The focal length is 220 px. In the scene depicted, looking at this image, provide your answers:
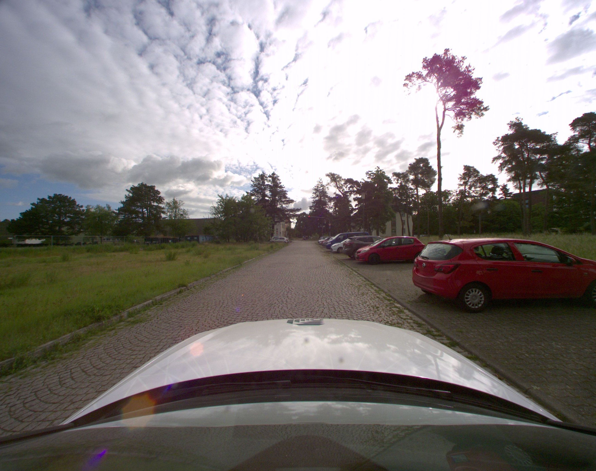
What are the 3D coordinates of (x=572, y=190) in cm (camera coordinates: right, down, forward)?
(5797, -933, 4773)

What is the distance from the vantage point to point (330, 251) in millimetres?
23436

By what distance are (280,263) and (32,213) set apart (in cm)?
9289

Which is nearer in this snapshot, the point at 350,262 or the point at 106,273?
the point at 106,273

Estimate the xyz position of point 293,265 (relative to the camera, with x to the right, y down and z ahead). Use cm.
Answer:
(-46, 166, 1195)

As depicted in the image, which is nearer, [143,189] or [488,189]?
[488,189]

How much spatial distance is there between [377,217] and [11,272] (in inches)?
2329

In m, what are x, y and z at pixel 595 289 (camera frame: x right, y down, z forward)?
(5.97, 1.11, 4.53)

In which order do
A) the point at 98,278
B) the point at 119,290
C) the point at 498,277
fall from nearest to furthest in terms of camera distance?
the point at 498,277 → the point at 119,290 → the point at 98,278

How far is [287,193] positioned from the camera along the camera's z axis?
235 ft

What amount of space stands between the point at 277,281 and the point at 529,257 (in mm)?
6545

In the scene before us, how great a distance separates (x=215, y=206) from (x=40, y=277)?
38569 millimetres

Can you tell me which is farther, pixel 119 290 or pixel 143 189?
pixel 143 189

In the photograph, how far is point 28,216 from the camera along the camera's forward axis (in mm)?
65207

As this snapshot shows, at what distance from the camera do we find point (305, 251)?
78.8 ft

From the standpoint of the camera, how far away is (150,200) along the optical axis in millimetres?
68254

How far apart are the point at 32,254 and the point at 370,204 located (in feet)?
160

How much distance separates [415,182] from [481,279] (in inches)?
1880

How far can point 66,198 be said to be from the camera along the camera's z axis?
73.0 meters

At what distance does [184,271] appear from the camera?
31.0 ft

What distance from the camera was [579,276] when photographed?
451 cm

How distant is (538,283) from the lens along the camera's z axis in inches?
177

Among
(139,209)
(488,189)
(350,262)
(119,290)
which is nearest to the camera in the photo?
(119,290)
